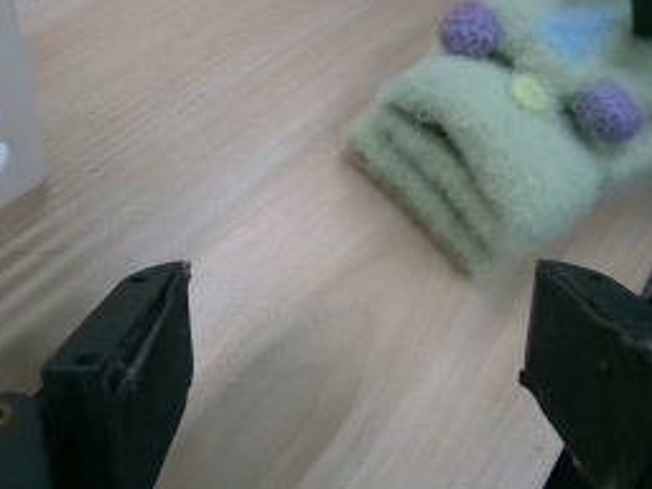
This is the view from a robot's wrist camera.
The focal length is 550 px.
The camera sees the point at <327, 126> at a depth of 17.5 cm.
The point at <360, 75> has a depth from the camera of 19.0 cm.
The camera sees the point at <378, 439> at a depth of 13.3 cm.
